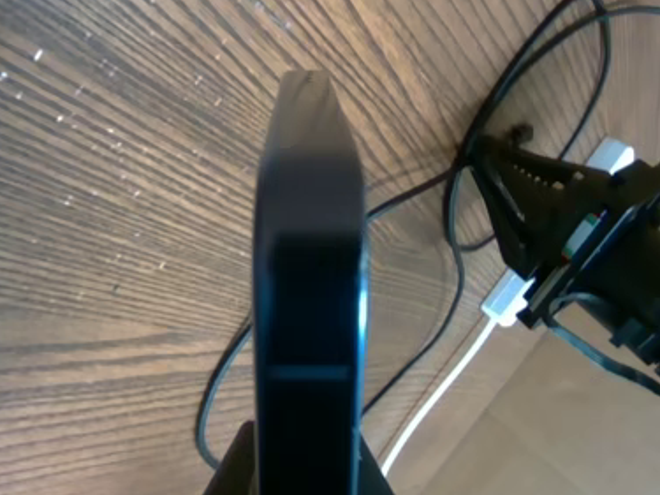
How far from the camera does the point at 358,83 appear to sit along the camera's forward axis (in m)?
0.251

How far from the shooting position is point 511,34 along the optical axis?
0.322m

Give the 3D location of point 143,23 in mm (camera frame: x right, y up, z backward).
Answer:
(-55, 66, -167)

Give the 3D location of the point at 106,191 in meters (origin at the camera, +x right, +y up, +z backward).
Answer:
(-0.075, 0.019, -0.190)

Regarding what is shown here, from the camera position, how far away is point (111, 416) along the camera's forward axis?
0.852 feet

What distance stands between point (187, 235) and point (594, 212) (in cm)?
20.8

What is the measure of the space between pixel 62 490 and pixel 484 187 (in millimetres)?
277

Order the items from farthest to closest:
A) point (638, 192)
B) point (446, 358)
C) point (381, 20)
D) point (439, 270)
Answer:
point (446, 358), point (439, 270), point (638, 192), point (381, 20)

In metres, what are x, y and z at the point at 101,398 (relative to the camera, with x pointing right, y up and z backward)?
(-0.101, -0.067, -0.247)

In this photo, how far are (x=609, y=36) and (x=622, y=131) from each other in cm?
19.3

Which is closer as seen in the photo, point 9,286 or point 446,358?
point 9,286

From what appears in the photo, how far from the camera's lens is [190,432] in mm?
317

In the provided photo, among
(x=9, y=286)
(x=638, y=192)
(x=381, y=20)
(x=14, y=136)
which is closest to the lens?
(x=14, y=136)

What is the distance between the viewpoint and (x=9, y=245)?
17.6 centimetres

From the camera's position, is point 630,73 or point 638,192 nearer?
point 638,192

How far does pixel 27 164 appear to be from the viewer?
0.541 feet

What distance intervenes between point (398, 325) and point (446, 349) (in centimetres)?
15.1

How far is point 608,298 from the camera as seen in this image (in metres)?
0.306

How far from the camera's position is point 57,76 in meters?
0.157

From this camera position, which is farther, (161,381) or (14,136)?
(161,381)

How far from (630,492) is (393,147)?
0.766 m

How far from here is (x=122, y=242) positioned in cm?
20.7

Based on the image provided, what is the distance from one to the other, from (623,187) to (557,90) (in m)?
0.135
